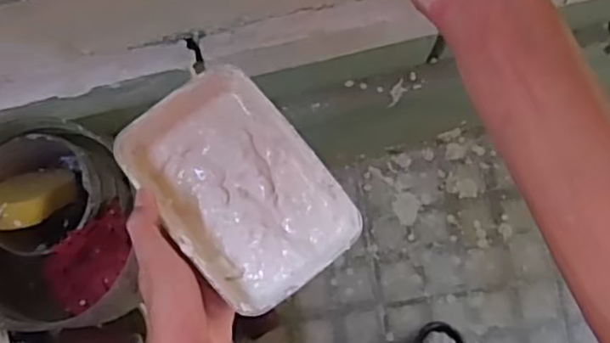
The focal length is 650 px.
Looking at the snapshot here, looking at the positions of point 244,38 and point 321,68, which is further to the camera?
point 321,68

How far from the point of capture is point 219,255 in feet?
1.605

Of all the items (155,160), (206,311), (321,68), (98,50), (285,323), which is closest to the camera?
(206,311)

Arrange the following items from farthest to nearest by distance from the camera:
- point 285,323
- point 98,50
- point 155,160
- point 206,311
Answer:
1. point 285,323
2. point 98,50
3. point 155,160
4. point 206,311

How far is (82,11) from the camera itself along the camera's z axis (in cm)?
64.9

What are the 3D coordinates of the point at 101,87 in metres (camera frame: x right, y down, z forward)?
(-0.221, -0.091, 0.707)

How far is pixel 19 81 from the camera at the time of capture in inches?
27.19

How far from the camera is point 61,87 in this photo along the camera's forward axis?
0.696 metres

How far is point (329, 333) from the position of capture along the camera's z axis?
1.413 metres

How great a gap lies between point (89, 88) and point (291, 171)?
12.32 inches

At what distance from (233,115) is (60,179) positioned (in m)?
0.396

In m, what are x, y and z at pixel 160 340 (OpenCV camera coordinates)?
(-0.095, 0.111, 0.429)

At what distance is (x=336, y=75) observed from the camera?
97.1 cm

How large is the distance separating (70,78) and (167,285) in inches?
13.60

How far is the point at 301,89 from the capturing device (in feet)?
3.156

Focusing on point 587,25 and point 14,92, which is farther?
point 587,25

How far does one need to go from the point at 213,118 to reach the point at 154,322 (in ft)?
0.527

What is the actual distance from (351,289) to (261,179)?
0.972m

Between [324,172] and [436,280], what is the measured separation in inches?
40.26

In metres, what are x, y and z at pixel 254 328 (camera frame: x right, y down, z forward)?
(-0.106, 0.328, 1.363)

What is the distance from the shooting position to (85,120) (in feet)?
2.390

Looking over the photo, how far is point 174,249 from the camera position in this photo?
0.452m

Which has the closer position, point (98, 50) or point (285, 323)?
point (98, 50)
